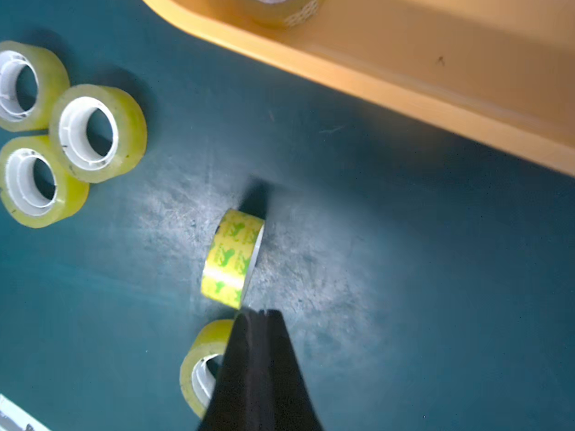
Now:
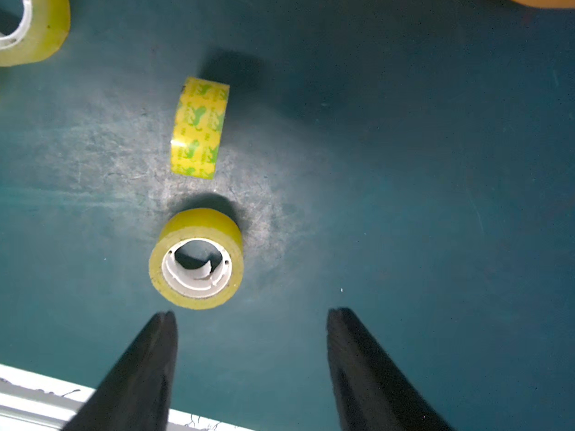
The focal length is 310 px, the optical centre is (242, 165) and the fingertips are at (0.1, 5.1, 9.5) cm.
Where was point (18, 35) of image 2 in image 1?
[107, 159]
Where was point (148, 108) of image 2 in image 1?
[197, 220]
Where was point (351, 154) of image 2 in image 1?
[393, 293]
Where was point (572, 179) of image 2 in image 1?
out of view
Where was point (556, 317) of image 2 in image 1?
out of view
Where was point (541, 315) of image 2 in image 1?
out of view
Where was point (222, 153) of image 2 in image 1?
[258, 273]
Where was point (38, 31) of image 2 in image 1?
[119, 159]
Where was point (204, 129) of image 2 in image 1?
[231, 271]
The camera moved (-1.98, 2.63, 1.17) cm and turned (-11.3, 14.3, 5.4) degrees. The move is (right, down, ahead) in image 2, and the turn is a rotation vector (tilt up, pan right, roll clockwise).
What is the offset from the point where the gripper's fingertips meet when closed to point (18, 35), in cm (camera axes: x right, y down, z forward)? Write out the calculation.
Same point in image 1: (107, 159)
Lens distortion: small, but non-square pixels can throw off triangulation
Estimated depth ≈ 12.8 cm
Right of the camera ≈ -9.3 cm
Down from the camera ≈ -5.0 cm
Offset = (right, down, depth) − fingertips = (-9.3, -5.0, 12.8) − (0.1, 5.1, 9.5) = (-9.4, -10.1, 3.3) cm
Would closing now pinch that exact spot? no
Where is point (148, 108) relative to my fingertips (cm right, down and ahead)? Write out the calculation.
Same point in image 1: (197, 220)
Lens distortion: small, but non-square pixels can throw off triangulation
Estimated depth ≈ 15.3 cm
Right of the camera ≈ -4.7 cm
Down from the camera ≈ -2.6 cm
Offset = (right, down, depth) − fingertips = (-4.7, -2.6, 15.3) − (0.1, 5.1, 9.5) = (-4.8, -7.7, 5.8) cm
Would closing now pinch that exact spot? no
